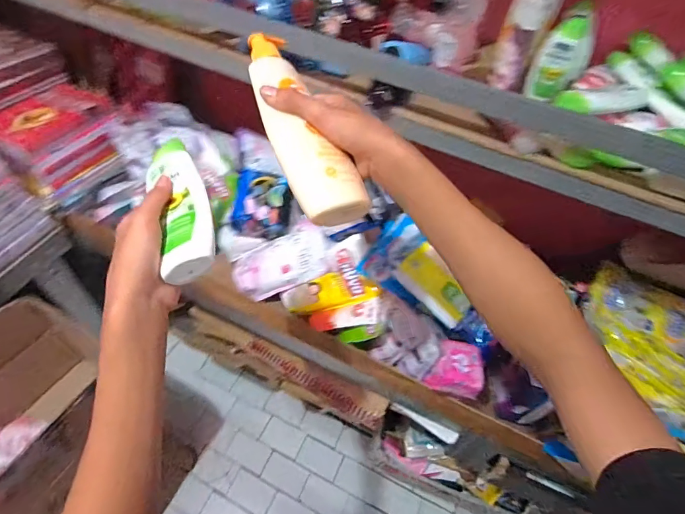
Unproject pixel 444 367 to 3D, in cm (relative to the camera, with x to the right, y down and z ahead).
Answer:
(17.6, 19.4, 71.7)

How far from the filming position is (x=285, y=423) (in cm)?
146.2

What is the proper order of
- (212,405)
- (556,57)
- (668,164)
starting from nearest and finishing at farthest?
(668,164) < (556,57) < (212,405)

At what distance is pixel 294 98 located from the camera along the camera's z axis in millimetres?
382

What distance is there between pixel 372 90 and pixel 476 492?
103.9 centimetres

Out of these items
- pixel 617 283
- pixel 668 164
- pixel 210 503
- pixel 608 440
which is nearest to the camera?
pixel 608 440

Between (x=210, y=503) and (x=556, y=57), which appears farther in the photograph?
(x=210, y=503)

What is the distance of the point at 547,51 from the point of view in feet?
2.067

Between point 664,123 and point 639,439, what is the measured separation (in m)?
0.561

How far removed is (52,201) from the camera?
0.904 metres

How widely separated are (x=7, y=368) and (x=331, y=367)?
0.755 m

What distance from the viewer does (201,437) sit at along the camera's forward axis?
140.1cm

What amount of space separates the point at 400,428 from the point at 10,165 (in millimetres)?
1130

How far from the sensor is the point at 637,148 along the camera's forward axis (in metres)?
0.518

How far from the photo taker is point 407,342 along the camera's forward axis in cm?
74.7

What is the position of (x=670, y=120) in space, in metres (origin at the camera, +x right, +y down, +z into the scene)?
(0.497, -0.207, 0.638)

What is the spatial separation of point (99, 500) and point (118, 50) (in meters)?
1.167

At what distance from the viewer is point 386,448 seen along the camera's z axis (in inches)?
44.55

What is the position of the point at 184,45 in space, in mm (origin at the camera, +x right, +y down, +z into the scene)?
(-290, -385, 732)

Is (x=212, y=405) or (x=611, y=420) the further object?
(x=212, y=405)

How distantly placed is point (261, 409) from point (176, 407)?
0.298 m

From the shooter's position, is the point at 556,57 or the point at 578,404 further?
the point at 556,57

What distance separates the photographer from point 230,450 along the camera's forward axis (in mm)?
1395
